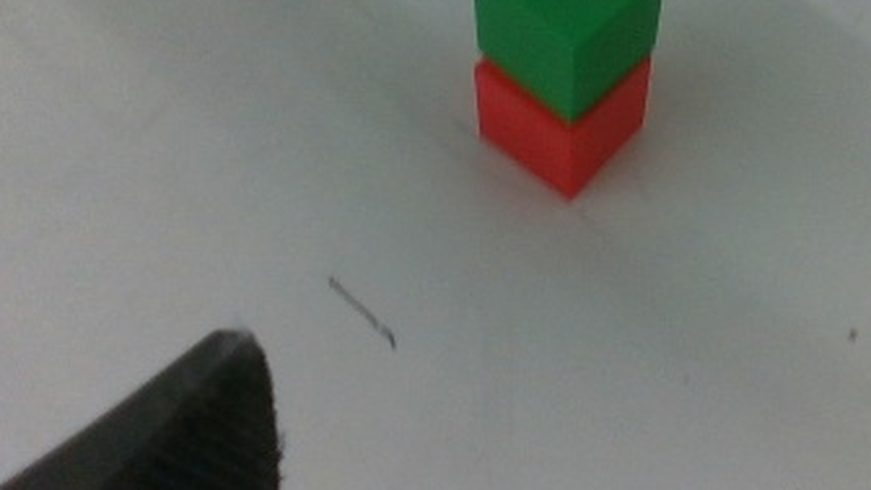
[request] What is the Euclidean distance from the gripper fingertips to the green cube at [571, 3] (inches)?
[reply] 11.7
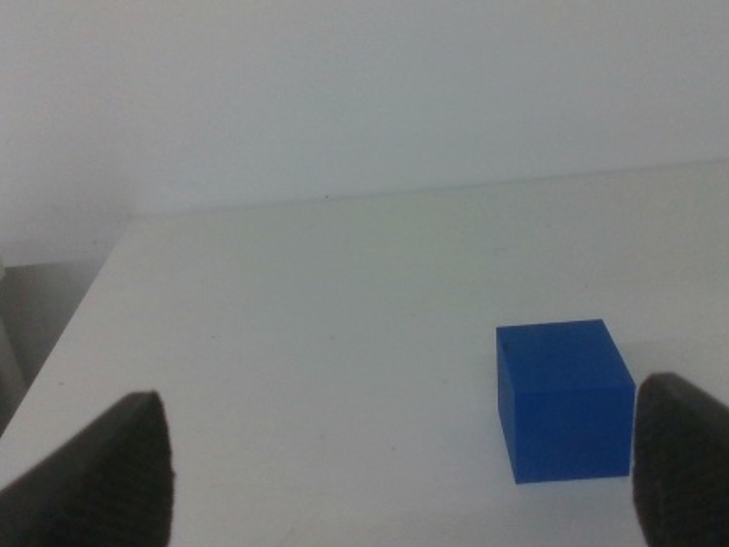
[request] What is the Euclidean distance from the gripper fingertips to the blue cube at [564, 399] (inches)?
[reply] 8.7
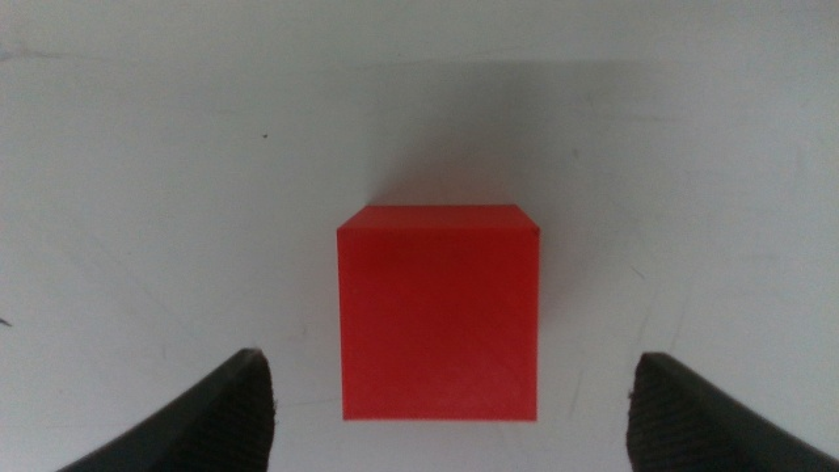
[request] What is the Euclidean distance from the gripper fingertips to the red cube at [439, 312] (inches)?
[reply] 1.3
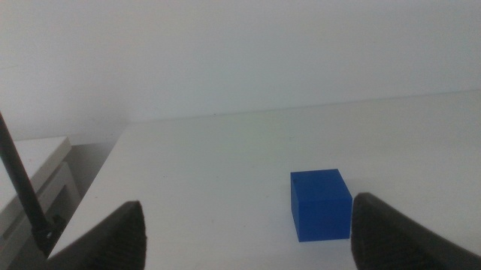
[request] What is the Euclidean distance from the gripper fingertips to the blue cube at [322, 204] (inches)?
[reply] 8.7
